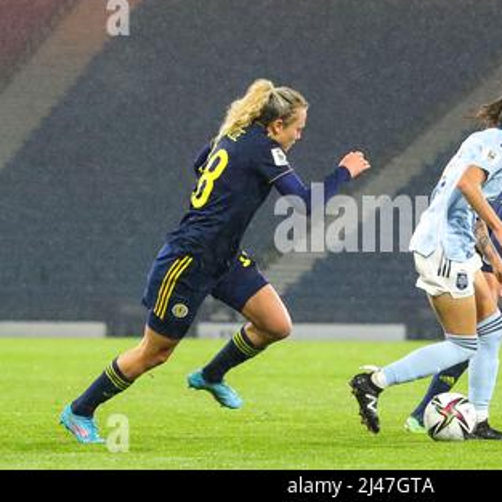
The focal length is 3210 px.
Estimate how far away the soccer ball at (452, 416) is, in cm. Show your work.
Edges: (423, 416), (476, 416)
Actual span: about 26.9 cm
Span in the image = 476 - 423 = 53 px
Depth = focal length * actual span / span in the image = 3210 * 26.9 / 53 = 1629.2 cm
